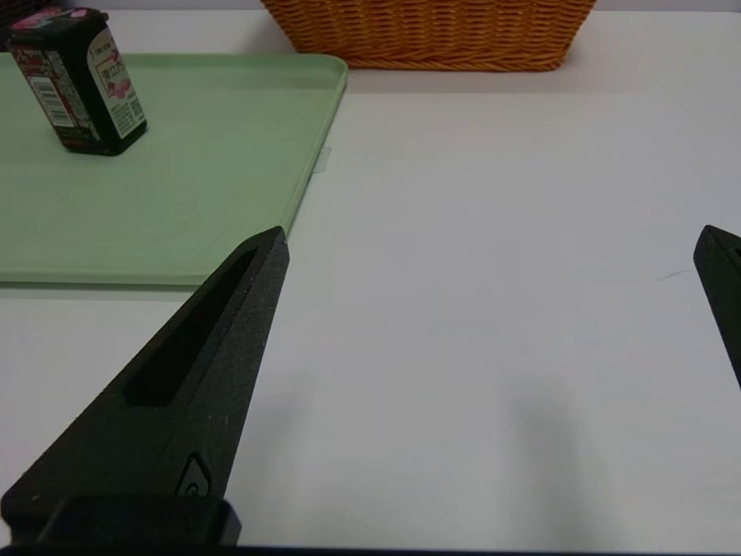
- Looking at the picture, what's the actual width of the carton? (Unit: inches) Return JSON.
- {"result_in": 2.2}
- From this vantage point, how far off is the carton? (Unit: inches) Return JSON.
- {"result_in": 12.4}
